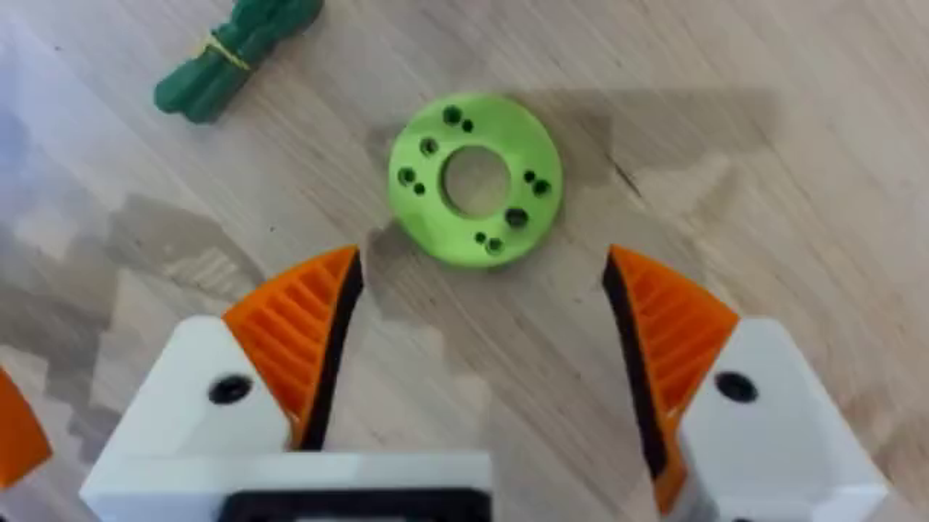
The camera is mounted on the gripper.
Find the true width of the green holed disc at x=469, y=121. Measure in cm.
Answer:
approximately 8.7 cm
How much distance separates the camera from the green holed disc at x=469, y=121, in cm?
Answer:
approximately 26.7 cm
